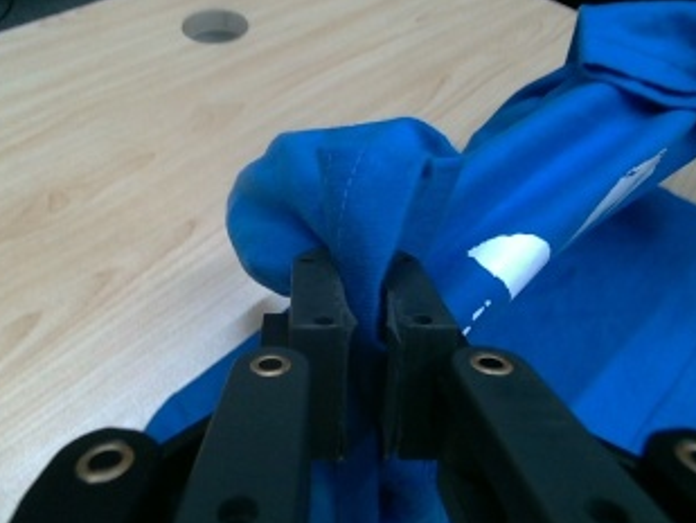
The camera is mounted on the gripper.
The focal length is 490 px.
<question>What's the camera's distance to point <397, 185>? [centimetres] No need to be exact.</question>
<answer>10 cm.</answer>
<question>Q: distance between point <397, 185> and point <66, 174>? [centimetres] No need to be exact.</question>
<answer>Approximately 23 cm.</answer>
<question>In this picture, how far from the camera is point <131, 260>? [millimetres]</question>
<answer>Looks like 227 mm.</answer>
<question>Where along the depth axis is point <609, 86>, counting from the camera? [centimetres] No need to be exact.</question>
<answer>The depth is 18 cm.</answer>
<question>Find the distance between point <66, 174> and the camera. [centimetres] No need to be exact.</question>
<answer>About 25 cm.</answer>
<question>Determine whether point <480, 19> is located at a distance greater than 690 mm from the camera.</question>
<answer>No</answer>
